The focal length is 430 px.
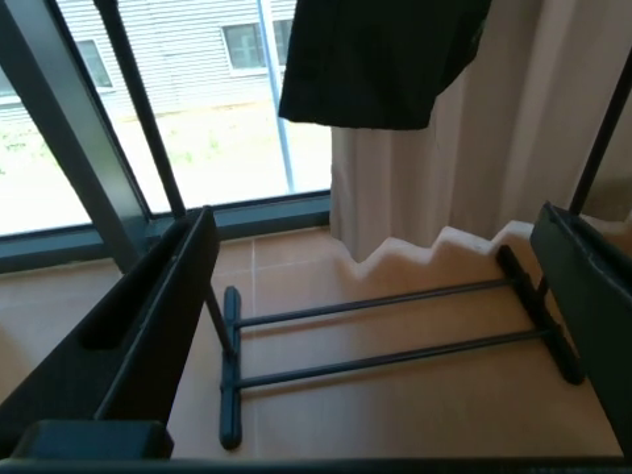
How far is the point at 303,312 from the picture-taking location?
111.7 centimetres

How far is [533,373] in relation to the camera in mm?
942

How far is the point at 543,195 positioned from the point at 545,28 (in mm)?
493

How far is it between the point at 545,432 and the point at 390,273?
0.540m

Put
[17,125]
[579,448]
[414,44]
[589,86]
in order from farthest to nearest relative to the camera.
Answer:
[17,125], [589,86], [579,448], [414,44]

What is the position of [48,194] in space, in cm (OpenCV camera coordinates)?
(-76.0, -12.2, 127.7)

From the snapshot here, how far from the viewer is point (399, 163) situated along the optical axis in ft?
3.495

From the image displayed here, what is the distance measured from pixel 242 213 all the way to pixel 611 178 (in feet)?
3.532

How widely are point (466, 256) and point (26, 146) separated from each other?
1.226 m

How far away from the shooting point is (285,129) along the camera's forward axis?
1.248 meters

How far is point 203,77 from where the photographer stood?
1.119m

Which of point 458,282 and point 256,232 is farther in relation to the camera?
point 256,232

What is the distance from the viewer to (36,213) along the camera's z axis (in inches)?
52.04

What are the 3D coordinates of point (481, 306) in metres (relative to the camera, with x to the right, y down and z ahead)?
(0.429, 0.179, 1.095)

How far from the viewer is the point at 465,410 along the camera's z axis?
0.896 m

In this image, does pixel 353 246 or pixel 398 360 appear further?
pixel 353 246

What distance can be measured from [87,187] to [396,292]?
81.6cm

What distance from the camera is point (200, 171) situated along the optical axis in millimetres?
1311

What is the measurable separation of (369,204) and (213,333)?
511 mm

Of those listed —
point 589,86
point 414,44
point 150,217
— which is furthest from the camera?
point 150,217

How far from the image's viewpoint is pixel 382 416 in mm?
904

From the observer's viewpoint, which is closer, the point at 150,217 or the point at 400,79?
the point at 400,79

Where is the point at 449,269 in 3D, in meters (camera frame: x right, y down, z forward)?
(0.378, 0.091, 1.201)
